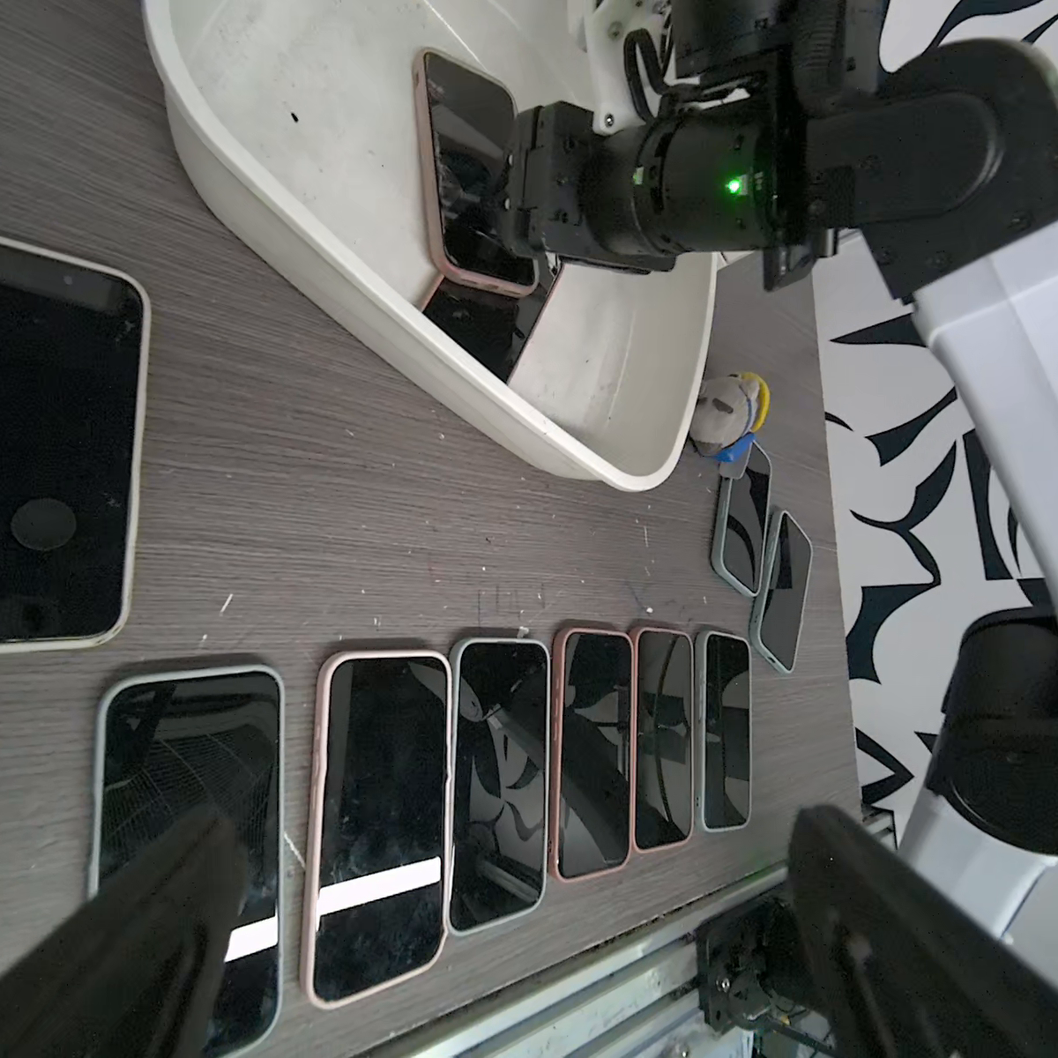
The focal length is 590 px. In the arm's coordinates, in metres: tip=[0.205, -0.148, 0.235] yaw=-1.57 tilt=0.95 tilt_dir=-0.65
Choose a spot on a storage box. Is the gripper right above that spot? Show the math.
Storage box: at (301, 139)
Where the gripper would land: (181, 731)
Error right in the picture ≈ 0.026 m
Error up in the picture ≈ 0.297 m
Picture right, in the arm's axes = (cos(yaw), sin(yaw)) = (cos(-1.57), sin(-1.57)) = (0.001, -1.000)
Picture up, in the arm's axes = (-sin(yaw), cos(yaw)) = (1.000, 0.001)
Move = error right × picture right + error up × picture up = 0.026 × (0.001, -1.000) + 0.297 × (1.000, 0.001) = (0.297, -0.026) m
Target = tip + move = (0.205, -0.148) + (0.297, -0.026) = (0.502, -0.174) m
Length of the move = √(0.297² + (-0.026)²) = 0.298 m
Lined up (within 0.02 m)? 0.298 ≥ 0.02, so no
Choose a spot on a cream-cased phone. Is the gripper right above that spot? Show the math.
Cream-cased phone: at (11, 441)
Where the gripper would land: (181, 731)
Error right in the picture ≈ -0.074 m
Error up in the picture ≈ 0.108 m
Picture right, in the arm's axes = (cos(yaw), sin(yaw)) = (cos(-1.57), sin(-1.57)) = (0.001, -1.000)
Picture up, in the arm's axes = (-sin(yaw), cos(yaw)) = (1.000, 0.001)
Move = error right × picture right + error up × picture up = -0.074 × (0.001, -1.000) + 0.108 × (1.000, 0.001) = (0.108, 0.074) m
Target = tip + move = (0.205, -0.148) + (0.108, 0.074) = (0.313, -0.074) m
Length of the move = √(0.108² + 0.074²) = 0.131 m
Lined up (within 0.02 m)? 0.131 ≥ 0.02, so no
